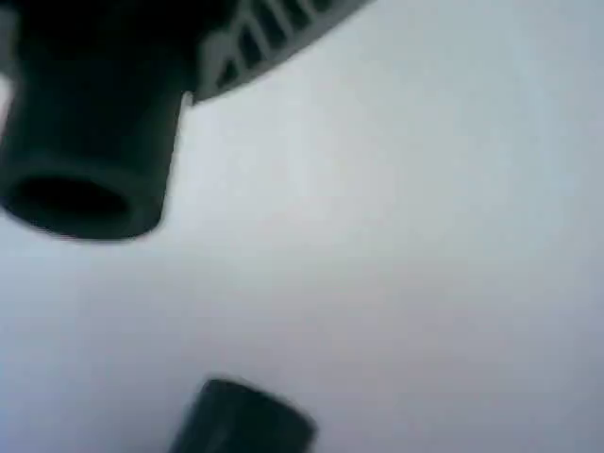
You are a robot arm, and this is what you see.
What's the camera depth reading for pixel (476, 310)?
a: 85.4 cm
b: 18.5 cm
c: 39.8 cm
b: 18.5 cm
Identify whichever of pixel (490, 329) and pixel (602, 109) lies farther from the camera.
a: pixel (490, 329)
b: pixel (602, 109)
a: pixel (490, 329)
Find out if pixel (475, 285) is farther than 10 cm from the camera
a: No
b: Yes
b: Yes
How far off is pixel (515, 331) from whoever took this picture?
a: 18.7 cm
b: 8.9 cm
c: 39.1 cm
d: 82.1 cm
a: 18.7 cm
